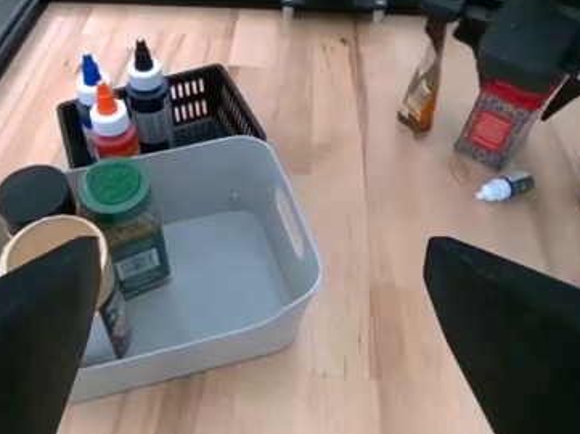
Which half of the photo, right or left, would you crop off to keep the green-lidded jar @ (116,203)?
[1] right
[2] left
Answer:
1
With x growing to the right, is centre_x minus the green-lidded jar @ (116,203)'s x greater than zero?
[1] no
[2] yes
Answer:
2
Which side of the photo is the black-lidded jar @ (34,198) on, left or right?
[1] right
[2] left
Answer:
2
